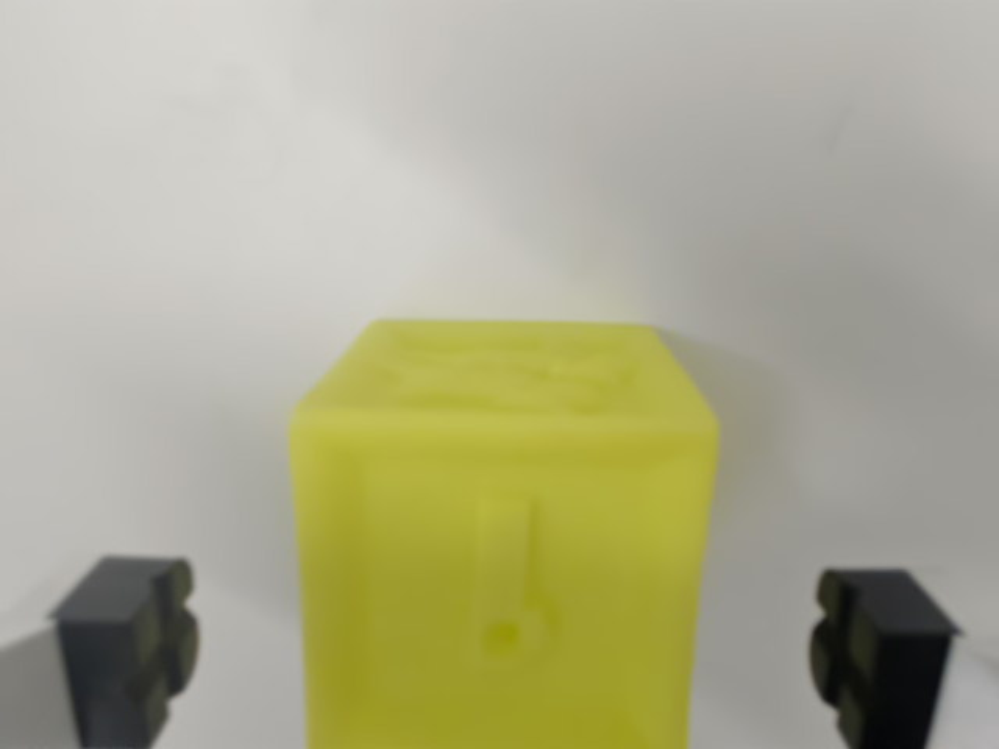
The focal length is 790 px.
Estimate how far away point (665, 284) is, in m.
0.147
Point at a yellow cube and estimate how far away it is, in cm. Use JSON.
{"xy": [504, 479], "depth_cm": 10.4}
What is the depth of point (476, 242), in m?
0.145
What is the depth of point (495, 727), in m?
0.112
